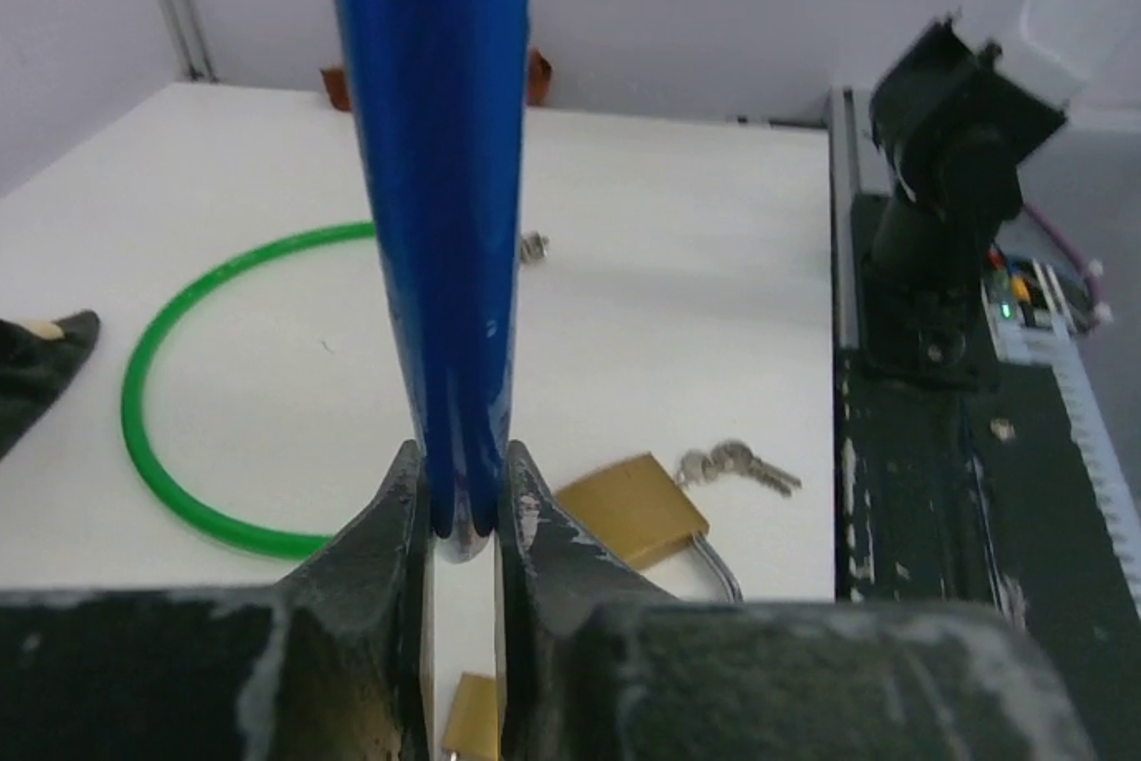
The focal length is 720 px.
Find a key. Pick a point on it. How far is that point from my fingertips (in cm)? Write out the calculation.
Where the fingertips would meet: pixel (469, 455), depth ≈ 14.9 cm
Key: pixel (733, 455), depth ≈ 38.0 cm
Ahead = object depth - fingertip depth = 38.0 - 14.9 = 23.1 cm
Right of the fingertips ≈ 13.7 cm
Down from the fingertips ≈ 2.9 cm
Total distance = √(ahead² + right² + down²) = √(23.1² + 13.7² + 2.9²) = 27.0 cm
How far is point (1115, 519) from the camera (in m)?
0.336
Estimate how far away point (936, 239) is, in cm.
41.9
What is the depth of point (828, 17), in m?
0.652
